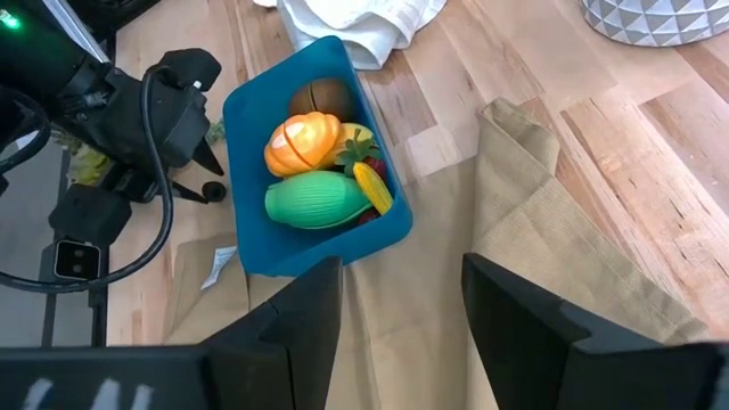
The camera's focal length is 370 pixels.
Operator: I'm trying to aim at the white patterned pot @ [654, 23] — tell me the sideways and up/down shift. Measure in millimeters. Roughly is fine.
Robot: 187 mm to the right / 85 mm up.
Operator: What is the current distance between the fingertips and the white care label in millimeters? Roughly is fine.
Robot: 296 mm.
Operator: The white patterned pot — how far ahead of the fingertips along the approach axis in millimeters? Roughly is fine.
Robot: 190 mm.
